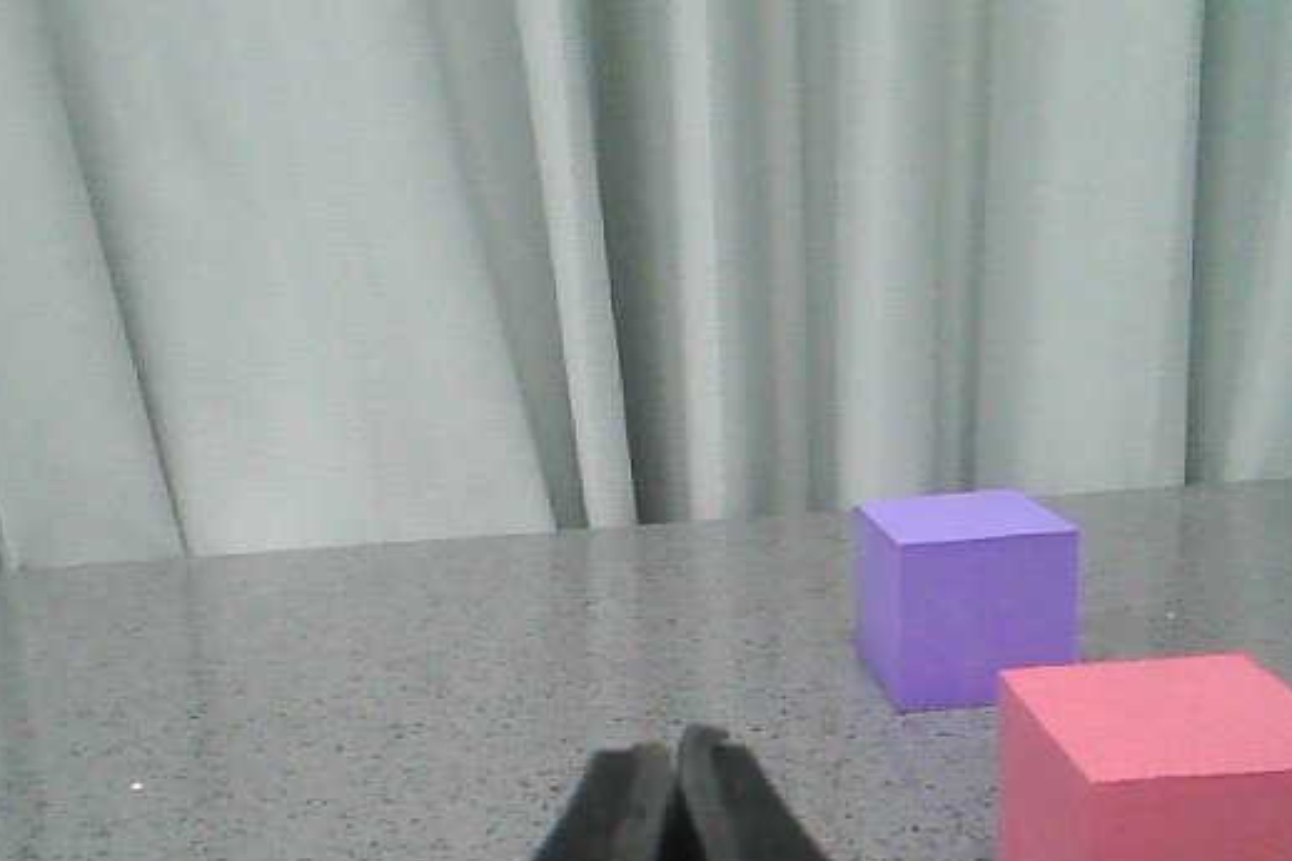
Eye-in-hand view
**Question:** Compute the depth of the pink-red cube at pixel (1195, 817) in camera coordinates. Use centimetres.
**Answer:** 24.2 centimeters

**Question:** Compute the depth of the purple cube at pixel (961, 575) in camera coordinates. Use centimetres.
**Answer:** 40.4 centimeters

**Question:** How about the purple cube at pixel (961, 575), does it exceed 4 centimeters across? Answer yes or no.
**Answer:** yes

**Question:** what's the real distance the pink-red cube at pixel (1195, 817) to the purple cube at pixel (961, 575)
Use centimetres.
**Answer:** 16.7 centimeters

